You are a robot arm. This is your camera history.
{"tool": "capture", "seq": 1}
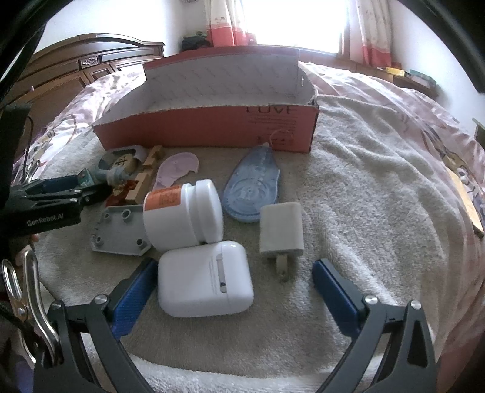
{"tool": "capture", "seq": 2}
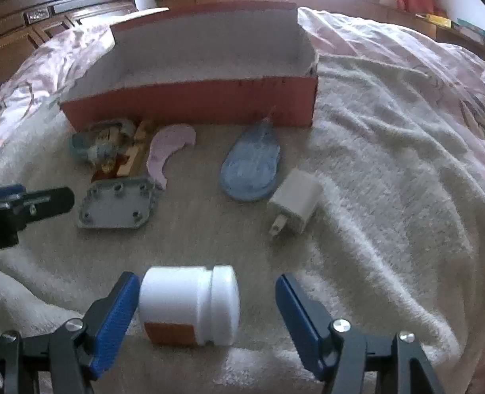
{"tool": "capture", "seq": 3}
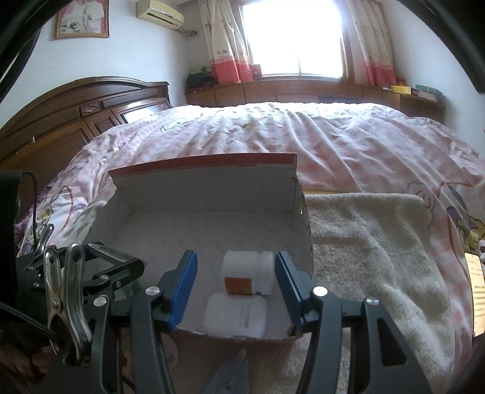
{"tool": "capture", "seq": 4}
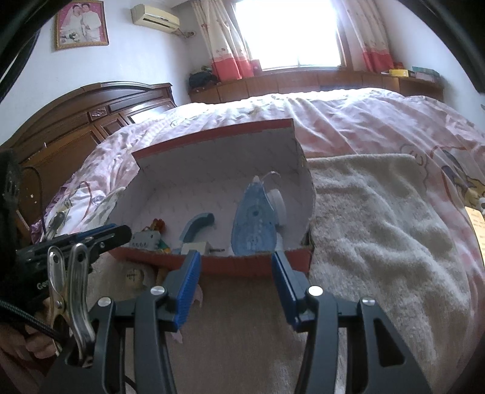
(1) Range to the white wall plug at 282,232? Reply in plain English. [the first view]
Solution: The white wall plug at 282,232 sits about 10.3 cm away.
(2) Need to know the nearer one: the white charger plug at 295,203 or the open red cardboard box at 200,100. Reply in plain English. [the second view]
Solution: The white charger plug, I think.
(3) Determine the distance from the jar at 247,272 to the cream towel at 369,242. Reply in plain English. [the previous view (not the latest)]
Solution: It's about 15.1 cm.
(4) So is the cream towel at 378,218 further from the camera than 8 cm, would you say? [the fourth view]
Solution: Yes.
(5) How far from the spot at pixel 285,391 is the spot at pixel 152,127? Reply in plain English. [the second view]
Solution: approx 23.6 cm
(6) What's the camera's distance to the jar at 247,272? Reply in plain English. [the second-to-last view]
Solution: About 14.7 cm.
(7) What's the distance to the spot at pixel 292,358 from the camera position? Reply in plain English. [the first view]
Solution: It's about 7.5 cm away.
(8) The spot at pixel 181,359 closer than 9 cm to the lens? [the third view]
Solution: No.
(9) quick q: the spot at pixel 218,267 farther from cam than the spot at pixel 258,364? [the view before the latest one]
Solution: Yes.
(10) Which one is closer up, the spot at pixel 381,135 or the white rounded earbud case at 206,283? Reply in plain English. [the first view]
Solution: I'd say the white rounded earbud case at 206,283.
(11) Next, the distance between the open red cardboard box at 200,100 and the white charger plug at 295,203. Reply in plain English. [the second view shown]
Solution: Best guess: 12.5 cm.
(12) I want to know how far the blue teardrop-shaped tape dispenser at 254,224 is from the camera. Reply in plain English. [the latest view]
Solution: Looks like 16.5 cm.
